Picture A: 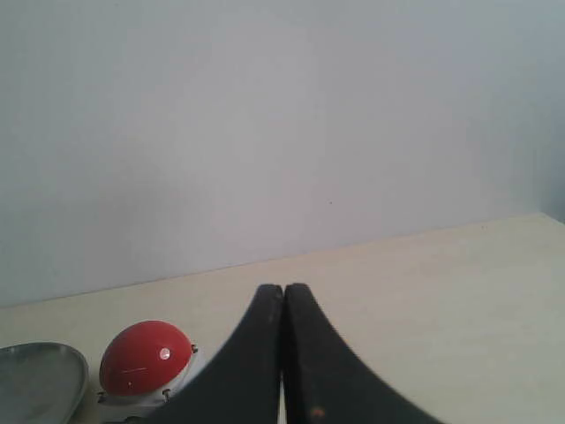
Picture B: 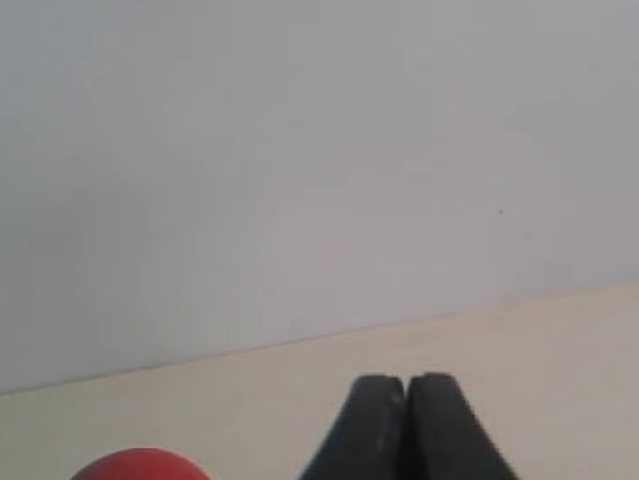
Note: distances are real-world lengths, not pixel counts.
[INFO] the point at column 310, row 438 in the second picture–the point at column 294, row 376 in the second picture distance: 9.1 centimetres
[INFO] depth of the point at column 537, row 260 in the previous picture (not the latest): 61.5 centimetres
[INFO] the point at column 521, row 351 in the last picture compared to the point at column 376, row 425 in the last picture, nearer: the point at column 376, row 425 in the last picture
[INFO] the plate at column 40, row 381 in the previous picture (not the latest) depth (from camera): 51.2 centimetres
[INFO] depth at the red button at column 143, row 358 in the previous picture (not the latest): 42.1 centimetres
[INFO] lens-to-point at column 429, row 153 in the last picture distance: 67.8 centimetres
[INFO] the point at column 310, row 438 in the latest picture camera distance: 59.6 centimetres
